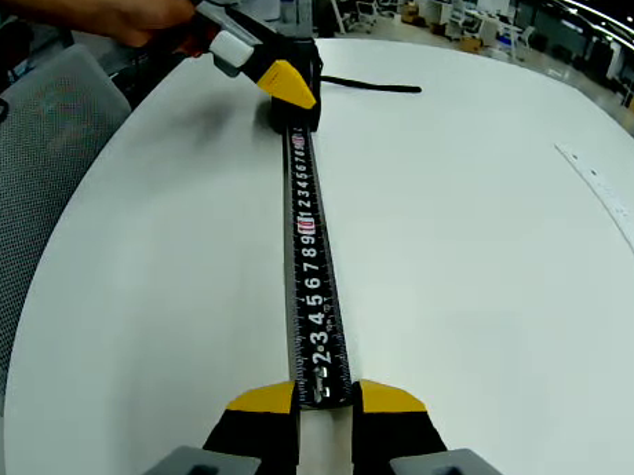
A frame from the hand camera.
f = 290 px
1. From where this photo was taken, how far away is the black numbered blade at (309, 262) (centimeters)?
15.3 centimeters
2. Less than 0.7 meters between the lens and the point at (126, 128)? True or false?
true
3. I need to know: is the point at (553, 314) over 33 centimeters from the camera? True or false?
false
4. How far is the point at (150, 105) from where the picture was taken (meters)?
0.350 meters
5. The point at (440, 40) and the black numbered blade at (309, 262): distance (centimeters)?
476.3 centimeters
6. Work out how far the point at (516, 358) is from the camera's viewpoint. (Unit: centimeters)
13.0 centimeters
